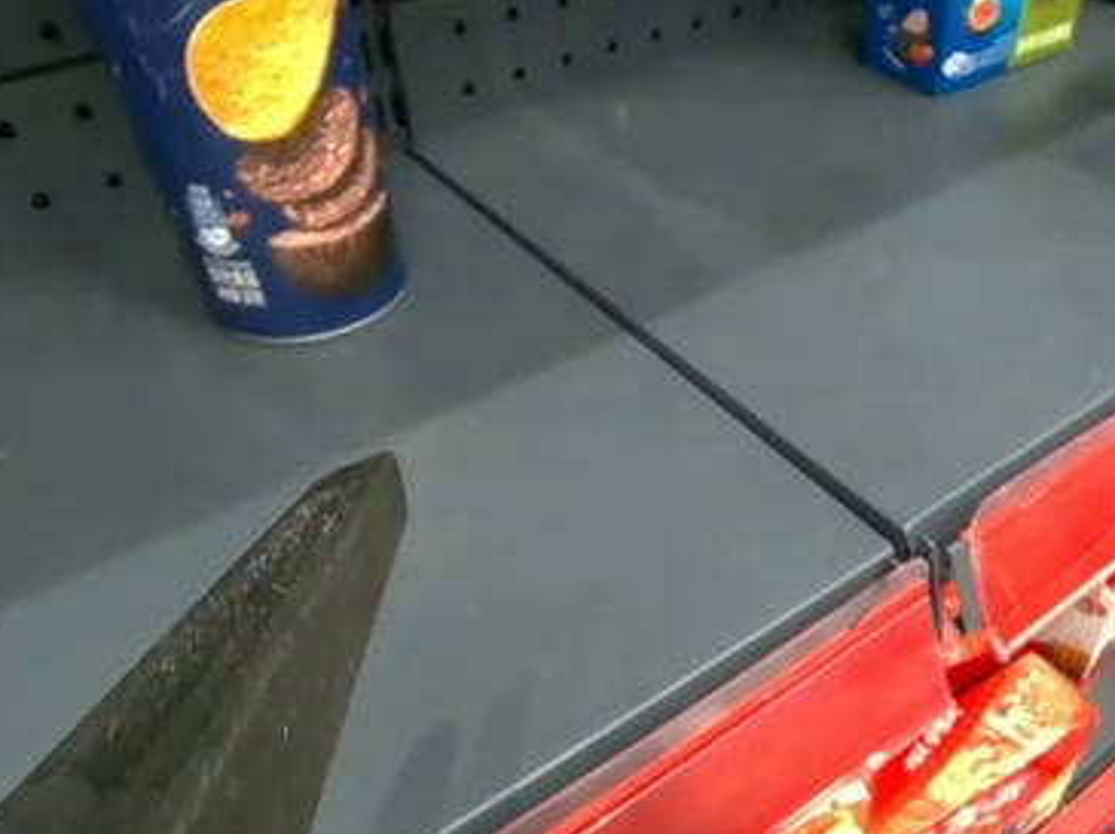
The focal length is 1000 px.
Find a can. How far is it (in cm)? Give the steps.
Pixel: (239, 68)
Edge pixels: (158, 185), (371, 100)
Apparent size = √((371 − 158)² + (185 − 100)²) = 229 px
Physical size ≈ 6.0 cm
Depth = focal length × physical size ÷ apparent size = 1000 × 6.0 ÷ 229 = 26.2 cm
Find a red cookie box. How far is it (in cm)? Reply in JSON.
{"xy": [972, 786], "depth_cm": 58.5}
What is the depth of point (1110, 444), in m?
0.287
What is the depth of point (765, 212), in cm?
34.1
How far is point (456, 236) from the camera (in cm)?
32.5
